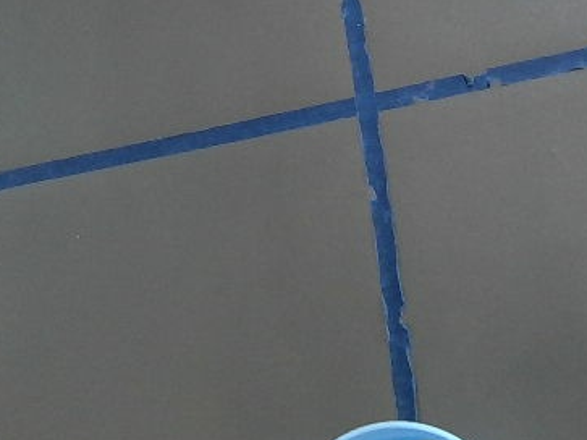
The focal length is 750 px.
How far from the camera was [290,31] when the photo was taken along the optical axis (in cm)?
37.4

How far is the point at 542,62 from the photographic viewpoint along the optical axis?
1.082 feet

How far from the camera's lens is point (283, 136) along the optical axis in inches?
14.21

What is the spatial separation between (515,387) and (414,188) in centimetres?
9.7

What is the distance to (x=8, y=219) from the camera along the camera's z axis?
1.302ft

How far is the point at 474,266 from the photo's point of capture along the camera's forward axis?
0.32m

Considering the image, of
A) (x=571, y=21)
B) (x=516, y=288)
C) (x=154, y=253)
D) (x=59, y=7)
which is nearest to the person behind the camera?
(x=516, y=288)

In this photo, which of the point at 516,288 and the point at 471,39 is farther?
the point at 471,39

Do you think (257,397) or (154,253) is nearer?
(257,397)

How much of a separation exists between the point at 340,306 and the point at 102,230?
0.13 metres

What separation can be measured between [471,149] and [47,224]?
21.3 cm

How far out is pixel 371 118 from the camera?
0.35m

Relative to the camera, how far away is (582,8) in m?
0.33

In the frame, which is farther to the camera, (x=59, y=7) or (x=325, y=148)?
(x=59, y=7)

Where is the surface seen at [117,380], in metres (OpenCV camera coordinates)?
(-0.080, 0.074, 0.357)

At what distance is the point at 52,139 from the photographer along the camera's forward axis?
0.40 metres

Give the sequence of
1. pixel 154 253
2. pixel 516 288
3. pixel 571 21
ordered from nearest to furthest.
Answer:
pixel 516 288 < pixel 571 21 < pixel 154 253

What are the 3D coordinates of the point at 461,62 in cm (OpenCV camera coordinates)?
(7.8, -7.4, 34.2)

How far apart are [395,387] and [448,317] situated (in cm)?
3.7

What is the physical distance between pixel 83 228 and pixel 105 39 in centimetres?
10.3

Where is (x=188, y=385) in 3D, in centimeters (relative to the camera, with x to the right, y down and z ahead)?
(-4.7, 7.4, 34.5)

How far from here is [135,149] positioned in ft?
1.26
